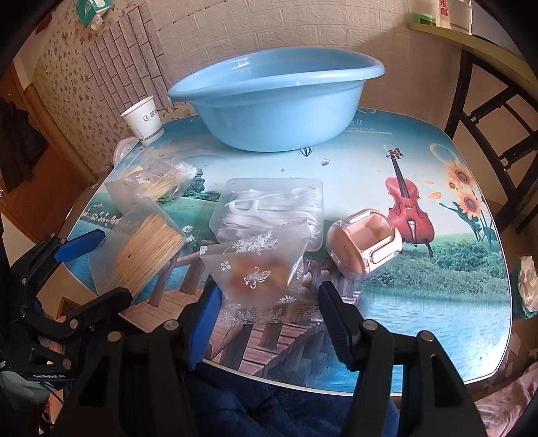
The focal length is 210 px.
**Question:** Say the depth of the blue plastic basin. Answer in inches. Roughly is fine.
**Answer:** I'd estimate 5 inches.

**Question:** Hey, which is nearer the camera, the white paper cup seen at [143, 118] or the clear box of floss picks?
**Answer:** The nearer one is the clear box of floss picks.

